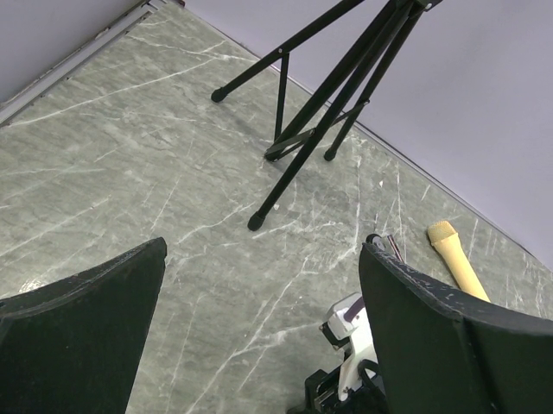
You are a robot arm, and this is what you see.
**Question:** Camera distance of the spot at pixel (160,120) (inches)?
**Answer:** Approximately 18.6 in.

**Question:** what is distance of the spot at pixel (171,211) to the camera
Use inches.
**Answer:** 16.6 in or so.

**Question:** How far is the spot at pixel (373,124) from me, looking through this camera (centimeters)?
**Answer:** It's 71.4 cm away.

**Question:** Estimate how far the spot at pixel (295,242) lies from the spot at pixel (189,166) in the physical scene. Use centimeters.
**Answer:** Around 18.4 cm, point to point.

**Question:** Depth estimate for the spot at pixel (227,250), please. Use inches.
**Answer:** Depth: 17.1 in.

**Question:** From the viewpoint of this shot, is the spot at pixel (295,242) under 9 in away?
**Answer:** nope

